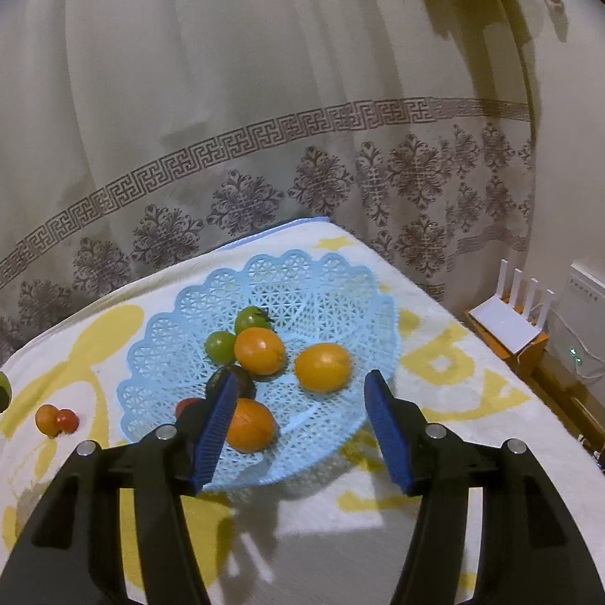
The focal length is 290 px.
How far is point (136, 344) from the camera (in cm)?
21.9
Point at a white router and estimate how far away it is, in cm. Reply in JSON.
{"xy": [512, 326], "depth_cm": 70.7}
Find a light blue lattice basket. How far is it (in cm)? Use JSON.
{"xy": [326, 299], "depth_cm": 25.2}
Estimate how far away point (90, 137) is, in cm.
31.8
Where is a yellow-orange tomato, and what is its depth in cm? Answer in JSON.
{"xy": [258, 347], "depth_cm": 21.2}
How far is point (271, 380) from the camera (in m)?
0.220
